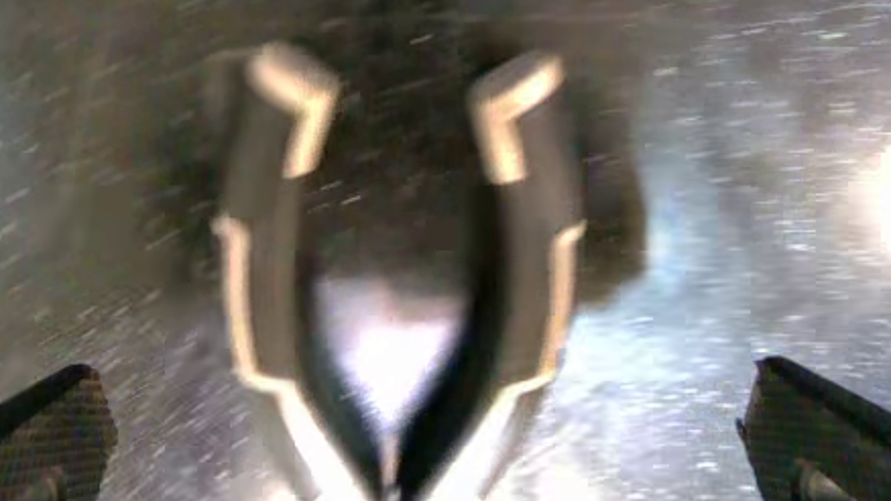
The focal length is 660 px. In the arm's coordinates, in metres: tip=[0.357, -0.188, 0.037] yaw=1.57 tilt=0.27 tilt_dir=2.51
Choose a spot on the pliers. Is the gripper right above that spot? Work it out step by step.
Pliers: pixel (422, 487)
Where the gripper would land: (401, 329)
Gap right in the picture ≈ 0.002 m
Gap up in the picture ≈ -0.024 m
Picture right, in the arm's axes = (cos(yaw), sin(yaw)) = (cos(1.57), sin(1.57)) = (0.001, 1.000)
Picture up, in the arm's axes = (-sin(yaw), cos(yaw)) = (-1.000, 0.001)
Move = gap right * picture right + gap up * picture up = 0.002 * (0.001, 1.000) + (-0.024) * (-1.000, 0.001) = (0.024, 0.002) m
Goal = tip + move = (0.357, -0.188) + (0.024, 0.002) = (0.381, -0.186) m
Distance to move = sqrt(0.024^2 + 0.002^2) = 0.024 m
Lined up (within 0.02 m)? 0.024 >= 0.02, so no
